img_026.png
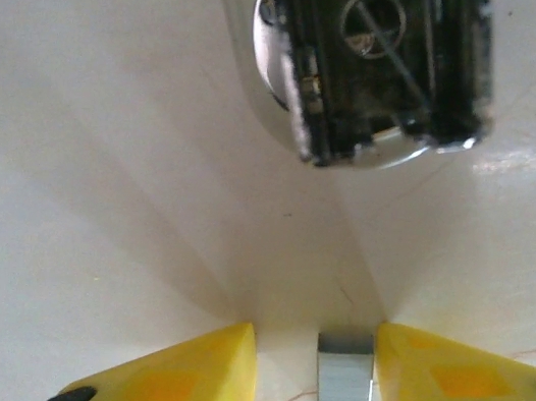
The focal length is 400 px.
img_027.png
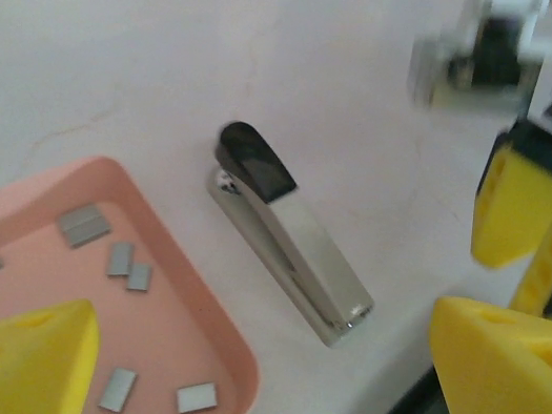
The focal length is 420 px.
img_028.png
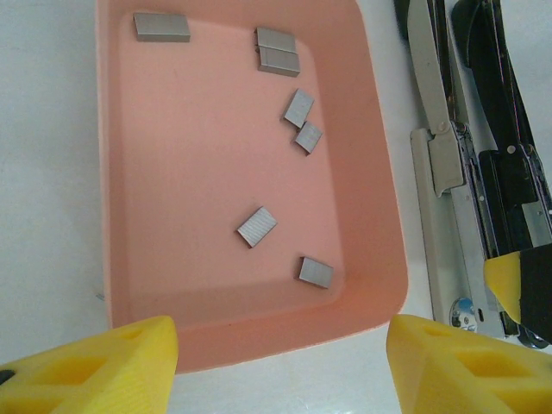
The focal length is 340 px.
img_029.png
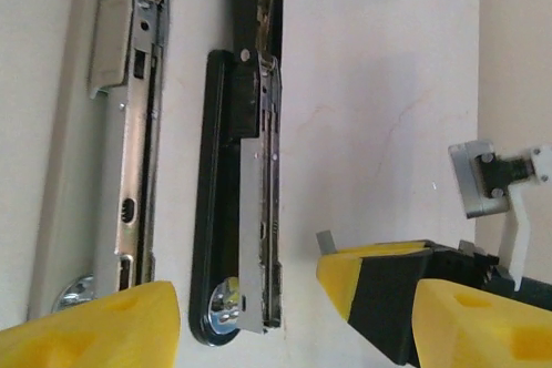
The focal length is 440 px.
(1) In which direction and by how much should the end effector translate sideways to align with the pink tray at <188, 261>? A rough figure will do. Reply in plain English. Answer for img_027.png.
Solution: Lining my fingers up with the pink tray at <188, 261> takes a sideways move of 4 centimetres to the left.
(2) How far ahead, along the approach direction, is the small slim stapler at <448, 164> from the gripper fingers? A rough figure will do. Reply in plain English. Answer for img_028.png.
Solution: Looking down the gripper's axis, the fingertips are behind the small slim stapler at <448, 164> by 14 centimetres.
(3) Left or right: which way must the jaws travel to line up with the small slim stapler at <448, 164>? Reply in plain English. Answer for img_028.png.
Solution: Relative to my fingers, the small slim stapler at <448, 164> is on my right.
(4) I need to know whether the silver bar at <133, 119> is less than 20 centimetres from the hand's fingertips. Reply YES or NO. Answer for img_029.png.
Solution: YES
